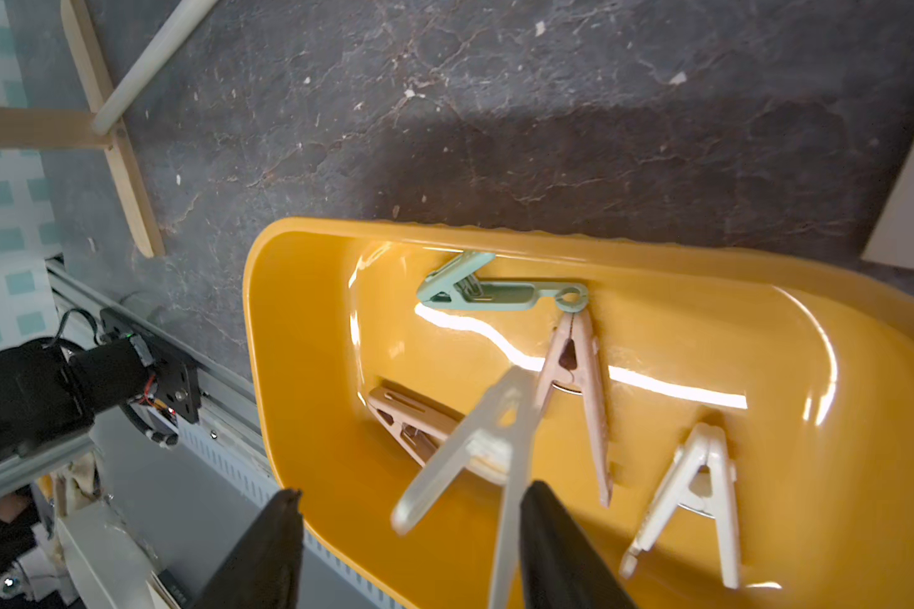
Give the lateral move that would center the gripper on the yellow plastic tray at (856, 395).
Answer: 14.2 cm right
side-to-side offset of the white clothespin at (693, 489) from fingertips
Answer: 11.1 cm right
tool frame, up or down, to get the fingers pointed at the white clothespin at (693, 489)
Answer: down
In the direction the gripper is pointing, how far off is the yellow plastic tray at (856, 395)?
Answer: about 4.3 cm
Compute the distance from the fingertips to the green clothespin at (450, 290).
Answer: about 11.2 cm
